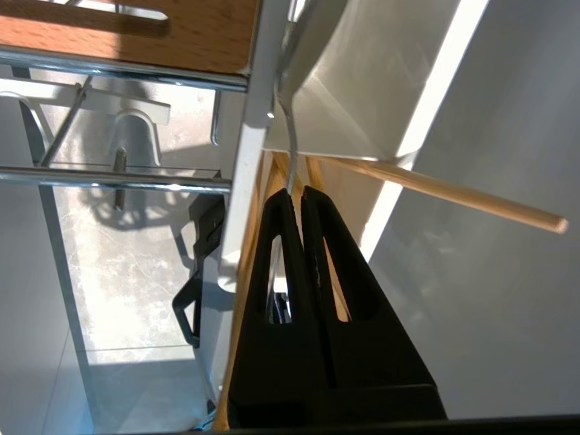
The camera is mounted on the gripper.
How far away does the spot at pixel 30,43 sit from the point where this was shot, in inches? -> 4.9 in
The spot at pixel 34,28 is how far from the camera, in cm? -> 12.1 cm
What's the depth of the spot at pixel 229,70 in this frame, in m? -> 0.140 m
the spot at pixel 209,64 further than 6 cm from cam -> Yes
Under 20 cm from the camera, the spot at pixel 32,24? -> Yes
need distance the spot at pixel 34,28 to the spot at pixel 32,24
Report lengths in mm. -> 1 mm
